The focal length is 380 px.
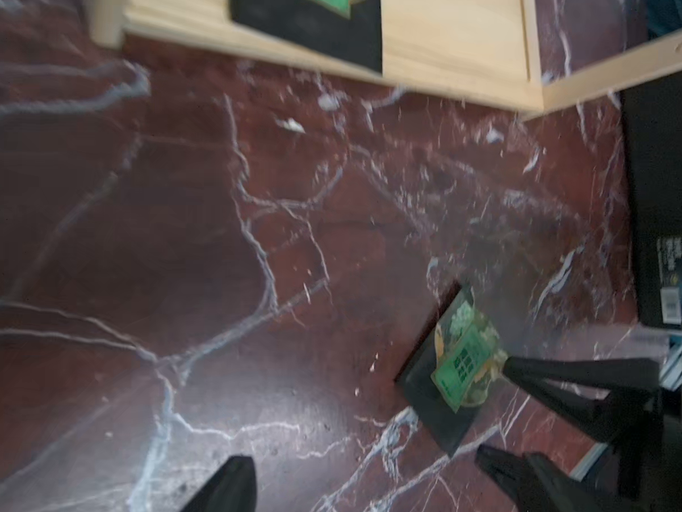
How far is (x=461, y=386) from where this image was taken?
0.261m

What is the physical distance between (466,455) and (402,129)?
0.218m

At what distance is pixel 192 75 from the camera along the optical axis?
17.2cm

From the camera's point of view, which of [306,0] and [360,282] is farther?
[360,282]

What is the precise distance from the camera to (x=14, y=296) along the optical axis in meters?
0.139

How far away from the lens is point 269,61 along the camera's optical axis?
0.630 ft

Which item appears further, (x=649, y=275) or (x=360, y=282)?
(x=649, y=275)

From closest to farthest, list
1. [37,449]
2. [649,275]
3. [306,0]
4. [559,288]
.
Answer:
[37,449]
[306,0]
[559,288]
[649,275]

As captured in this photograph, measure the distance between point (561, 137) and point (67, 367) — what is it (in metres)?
0.417

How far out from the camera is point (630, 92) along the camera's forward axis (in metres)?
0.453

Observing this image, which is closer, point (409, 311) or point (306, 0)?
point (306, 0)

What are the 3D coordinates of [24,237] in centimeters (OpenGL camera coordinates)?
(-10.4, 0.6, -14.1)

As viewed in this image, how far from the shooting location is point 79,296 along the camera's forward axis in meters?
0.148

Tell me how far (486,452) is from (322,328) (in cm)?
10.6

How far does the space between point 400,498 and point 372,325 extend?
101 mm

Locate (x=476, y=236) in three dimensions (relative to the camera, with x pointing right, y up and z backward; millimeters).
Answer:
(104, 14, -281)

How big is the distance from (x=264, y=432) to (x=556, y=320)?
0.297 meters

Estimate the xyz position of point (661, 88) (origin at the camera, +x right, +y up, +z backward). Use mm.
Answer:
(393, 192, -421)

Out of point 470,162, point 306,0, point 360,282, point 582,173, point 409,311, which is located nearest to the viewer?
point 306,0

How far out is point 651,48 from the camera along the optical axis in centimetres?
23.4

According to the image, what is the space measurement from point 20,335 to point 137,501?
7.1 cm

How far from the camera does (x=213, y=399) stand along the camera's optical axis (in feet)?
0.565

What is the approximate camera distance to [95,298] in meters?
0.151
